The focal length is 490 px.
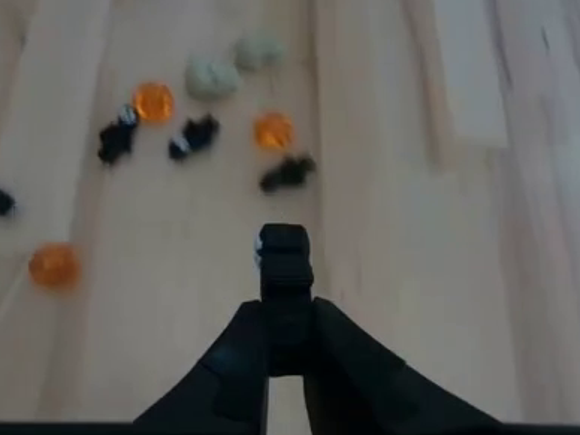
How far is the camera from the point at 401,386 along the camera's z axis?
0.07 meters

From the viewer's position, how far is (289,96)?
1.040ft

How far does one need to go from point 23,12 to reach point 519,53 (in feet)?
1.15

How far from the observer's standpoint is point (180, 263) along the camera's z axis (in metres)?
0.25

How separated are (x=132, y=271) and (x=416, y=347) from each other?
0.16 metres

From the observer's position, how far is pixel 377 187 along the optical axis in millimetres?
308

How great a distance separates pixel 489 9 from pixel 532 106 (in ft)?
0.29

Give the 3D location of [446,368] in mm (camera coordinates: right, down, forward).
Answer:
(84, 82, 273)

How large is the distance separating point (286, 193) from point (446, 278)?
0.11 meters

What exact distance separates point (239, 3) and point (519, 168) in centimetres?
21.8

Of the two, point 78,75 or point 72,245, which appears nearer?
point 72,245

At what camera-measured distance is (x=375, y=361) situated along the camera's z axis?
0.250 feet

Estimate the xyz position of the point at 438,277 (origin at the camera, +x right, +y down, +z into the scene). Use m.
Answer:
(0.085, 0.035, 0.294)

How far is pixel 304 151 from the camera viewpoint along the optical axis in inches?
11.94

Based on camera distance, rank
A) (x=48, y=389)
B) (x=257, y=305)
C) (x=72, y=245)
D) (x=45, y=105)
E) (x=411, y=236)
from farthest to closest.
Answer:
1. (x=411, y=236)
2. (x=45, y=105)
3. (x=72, y=245)
4. (x=48, y=389)
5. (x=257, y=305)

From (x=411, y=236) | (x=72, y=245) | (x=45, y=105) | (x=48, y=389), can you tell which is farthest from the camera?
(x=411, y=236)

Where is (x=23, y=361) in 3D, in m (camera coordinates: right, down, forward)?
(-0.126, 0.068, 0.213)

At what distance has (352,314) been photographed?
0.27 m

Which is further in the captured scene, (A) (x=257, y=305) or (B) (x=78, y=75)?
(B) (x=78, y=75)

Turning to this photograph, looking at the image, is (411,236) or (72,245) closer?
(72,245)

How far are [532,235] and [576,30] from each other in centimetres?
19.7

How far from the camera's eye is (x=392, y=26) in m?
0.37

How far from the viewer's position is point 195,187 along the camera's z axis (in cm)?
27.3
